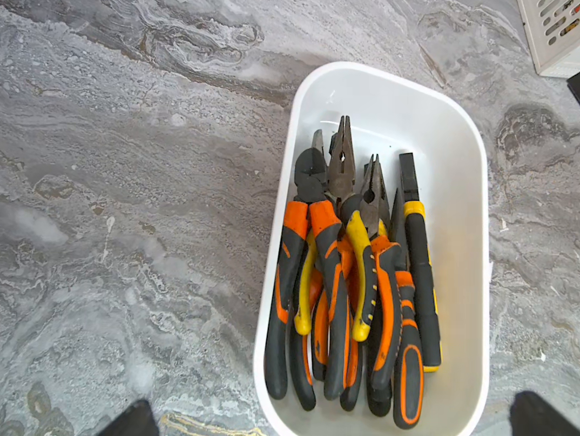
1. Is the white storage box at (406, 118) still farther away than 0.2 m along the line the tool tip is pointing? Write 1 for yes and 0 for no.
1
2. does the gripper need to shift right to line up with the white storage box at (406, 118)
Write 1 for yes and 0 for no.
1
